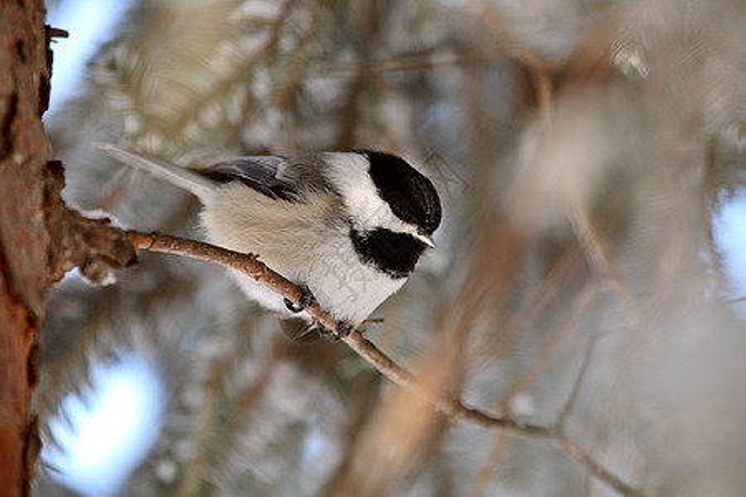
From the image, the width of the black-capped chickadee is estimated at 49 millimetres.
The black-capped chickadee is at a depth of 328 millimetres.
